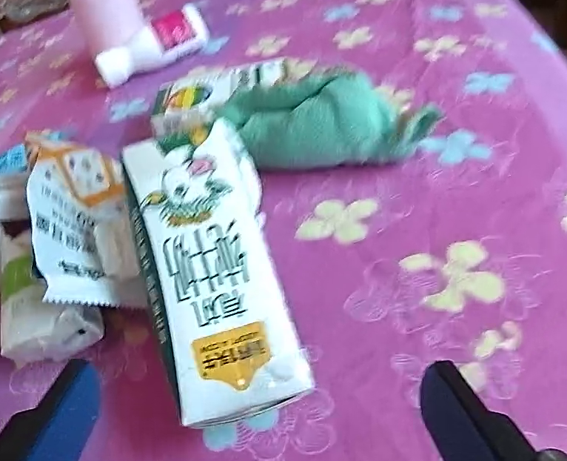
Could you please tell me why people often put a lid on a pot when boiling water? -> A lid keeps the heat in, so the water boils sooner.
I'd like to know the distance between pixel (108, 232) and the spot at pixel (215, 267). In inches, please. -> 2.8 in
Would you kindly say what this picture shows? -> It shows a few packaged items, a small bottle and a piece of fabric on a flowery surface, with dark gripper tips at the bottom edge.
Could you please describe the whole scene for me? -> A tall white box with an animal drawing and an orange-yellow label is near the middle of a bright, flower-patterned covering. Packets are gathered to its left, while a bunched green fabric item and a pink-and-white bottle are further back. Two dark gripper tips reach in from the bottom corners.
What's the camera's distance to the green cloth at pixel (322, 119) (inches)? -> 9.7 in
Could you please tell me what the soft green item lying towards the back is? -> It looks like a bunched-up piece of green cloth.
